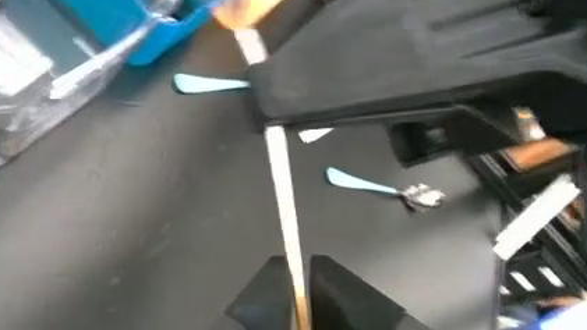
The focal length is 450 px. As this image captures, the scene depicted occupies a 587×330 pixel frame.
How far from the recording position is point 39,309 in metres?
0.247

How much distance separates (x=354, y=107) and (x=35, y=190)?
0.250m

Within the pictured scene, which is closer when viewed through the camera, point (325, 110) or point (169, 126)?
point (325, 110)

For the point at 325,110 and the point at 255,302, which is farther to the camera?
the point at 325,110

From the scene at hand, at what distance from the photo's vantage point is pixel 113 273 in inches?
11.16

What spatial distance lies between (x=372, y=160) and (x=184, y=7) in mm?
254

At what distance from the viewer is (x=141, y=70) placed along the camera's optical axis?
1.194 ft

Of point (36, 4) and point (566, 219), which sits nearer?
point (36, 4)

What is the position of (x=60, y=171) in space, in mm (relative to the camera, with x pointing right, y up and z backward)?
(-155, -4, -288)

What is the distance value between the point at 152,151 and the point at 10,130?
0.098 metres

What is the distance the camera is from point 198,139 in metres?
0.373

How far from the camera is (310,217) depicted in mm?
419

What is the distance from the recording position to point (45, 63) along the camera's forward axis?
0.312m

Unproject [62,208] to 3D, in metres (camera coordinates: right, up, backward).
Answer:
(-0.151, -0.028, -0.279)

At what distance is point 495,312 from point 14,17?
580 mm

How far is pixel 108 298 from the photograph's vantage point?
0.903ft

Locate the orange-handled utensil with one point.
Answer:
(279,191)

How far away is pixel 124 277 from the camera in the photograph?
28.7cm
